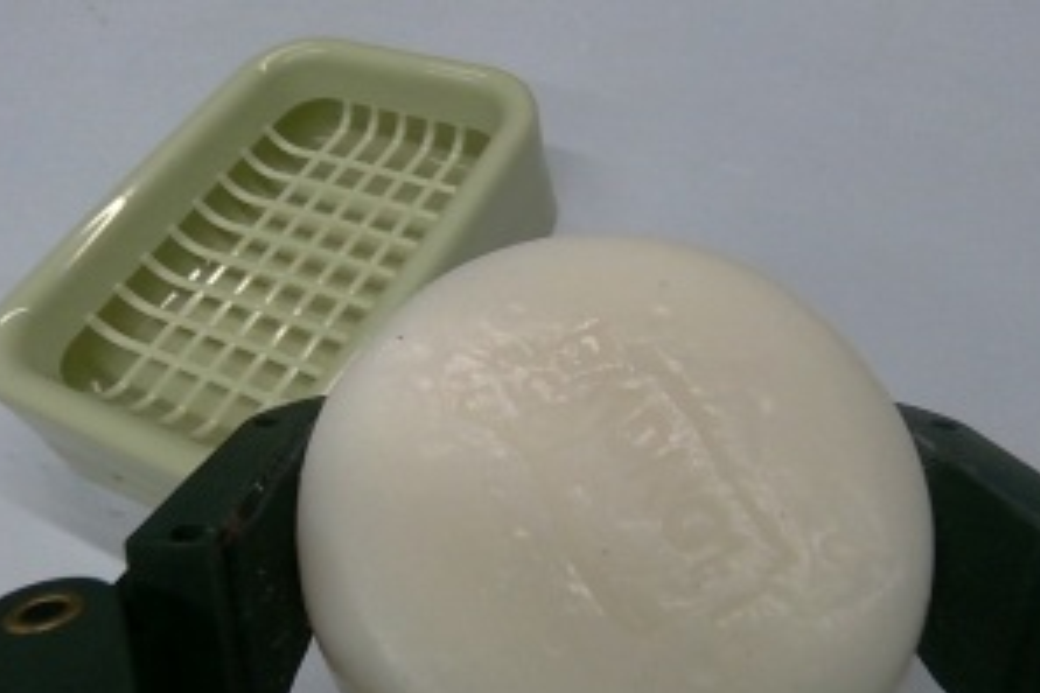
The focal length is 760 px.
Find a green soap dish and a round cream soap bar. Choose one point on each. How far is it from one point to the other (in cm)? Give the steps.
Green soap dish: at (348, 173), depth ≈ 19.5 cm
Round cream soap bar: at (618, 551), depth ≈ 7.1 cm
Offset across the image ≈ 9.4 cm
Depth offset = 19.5 − 7.1 = 12.4 cm
Distance = √(offset across the image² + depth offset²) = √(9.4² + 12.4²) = 15.6 cm
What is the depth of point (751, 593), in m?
0.070
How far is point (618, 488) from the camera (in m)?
0.073
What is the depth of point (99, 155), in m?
0.239
